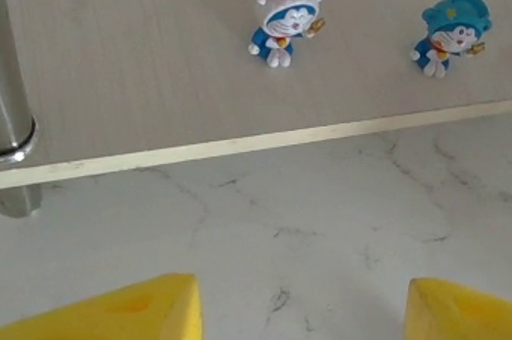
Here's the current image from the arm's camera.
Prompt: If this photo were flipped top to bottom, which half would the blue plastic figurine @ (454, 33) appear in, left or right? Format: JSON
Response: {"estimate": "right"}

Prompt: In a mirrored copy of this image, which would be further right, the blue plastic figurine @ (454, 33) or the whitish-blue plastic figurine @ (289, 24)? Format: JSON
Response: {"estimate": "the whitish-blue plastic figurine"}

